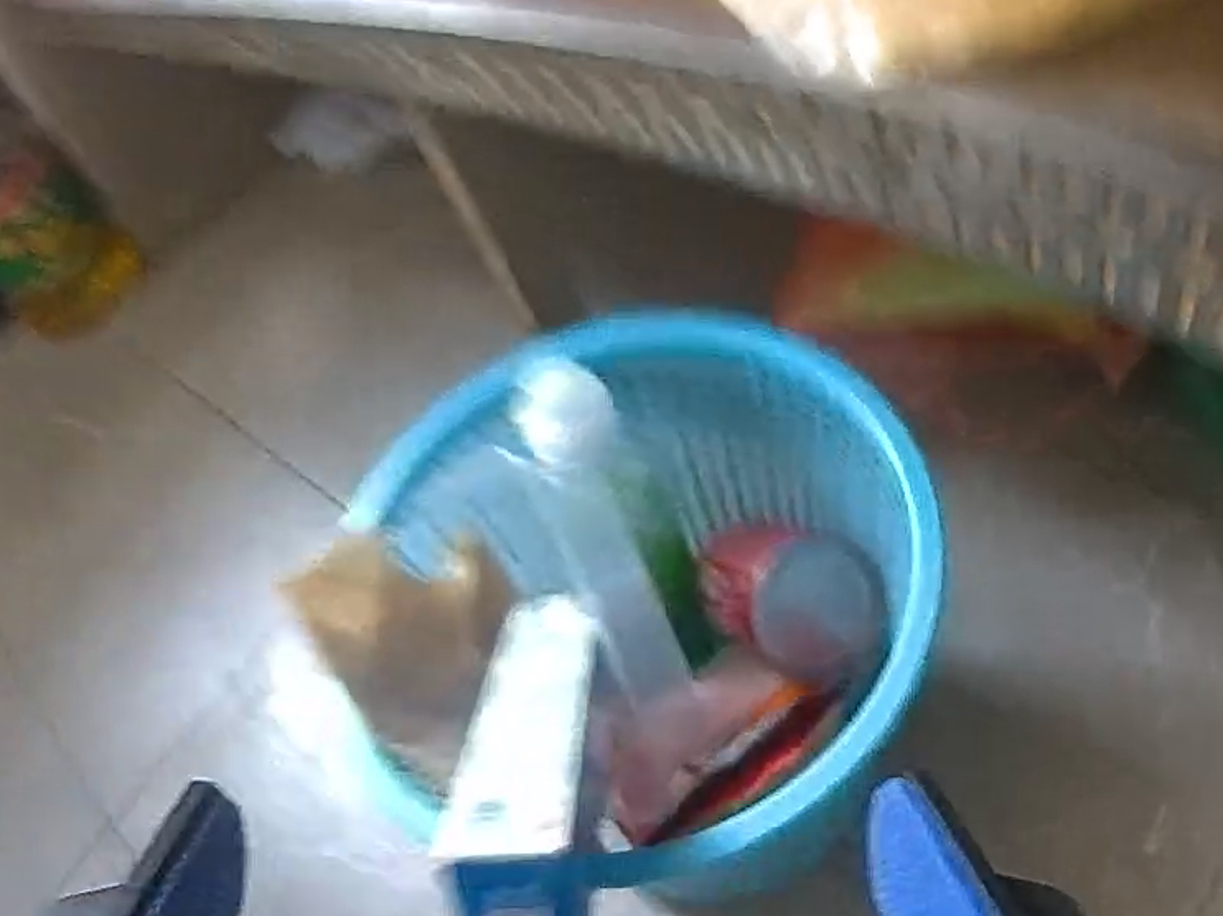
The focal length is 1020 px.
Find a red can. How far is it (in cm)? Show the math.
Pixel: (785, 590)
Endpoints: (763, 656), (823, 535)
Size in pixels = sqrt((823 - 763)^2 + (656 - 535)^2) = 135 px
Actual size ≈ 6.2 cm
Distance = focal length * actual size / size in pixels = 1020 * 6.2 / 135 = 46.8 cm
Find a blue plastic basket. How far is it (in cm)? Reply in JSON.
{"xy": [749, 419], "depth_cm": 46.5}
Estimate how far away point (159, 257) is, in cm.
109.1
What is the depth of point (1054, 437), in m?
0.590
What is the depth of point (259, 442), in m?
0.853
